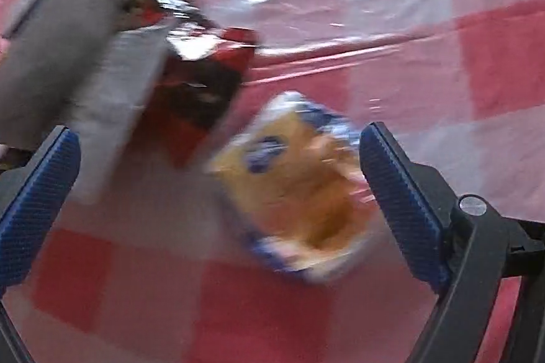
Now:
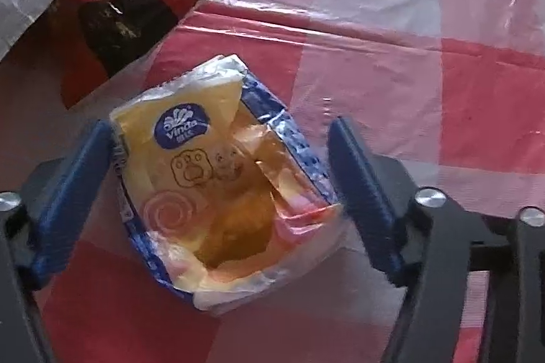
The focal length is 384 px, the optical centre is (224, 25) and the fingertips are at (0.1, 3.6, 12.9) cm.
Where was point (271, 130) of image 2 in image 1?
[330, 134]
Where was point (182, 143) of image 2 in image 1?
[269, 165]
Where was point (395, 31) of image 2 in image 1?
[415, 28]
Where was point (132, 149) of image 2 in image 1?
[233, 182]
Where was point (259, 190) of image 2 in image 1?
[332, 179]
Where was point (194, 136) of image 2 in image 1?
[276, 158]
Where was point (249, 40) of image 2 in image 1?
[304, 76]
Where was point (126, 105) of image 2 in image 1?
[220, 153]
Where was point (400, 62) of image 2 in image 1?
[425, 51]
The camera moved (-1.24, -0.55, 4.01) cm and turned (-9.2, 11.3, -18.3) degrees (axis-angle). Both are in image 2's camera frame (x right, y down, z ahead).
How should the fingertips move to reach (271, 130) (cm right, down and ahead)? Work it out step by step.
In image 1: (330, 134)
Lens distortion: too large to triangulate
Depth by eye ≈ 11.3 cm
Right of the camera = (x − centre x) × depth / focal length = (271 − 224) × 11.3 / 384 = 1.4 cm
Down from the camera = (y − centre y) × depth / focal length = (130 − 25) × 11.3 / 384 = 3.1 cm
From the fingertips = (right, down, depth) − fingertips = (1.4, 3.1, 11.3) − (0.1, 3.6, 12.9) = (1.3, -0.5, -1.6) cm
Is that point where the fingertips would close? yes
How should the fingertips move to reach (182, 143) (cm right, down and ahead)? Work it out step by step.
In image 1: (269, 165)
Lens distortion: too large to triangulate
Depth by eye ≈ 11.1 cm
Right of the camera = (x − centre x) × depth / focal length = (182 − 224) × 11.1 / 384 = -1.2 cm
Down from the camera = (y − centre y) × depth / focal length = (143 − 25) × 11.1 / 384 = 3.4 cm
From the fingertips = (right, down, depth) − fingertips = (-1.2, 3.4, 11.1) − (0.1, 3.6, 12.9) = (-1.3, -0.2, -1.8) cm
Is that point where the fingertips would close? yes
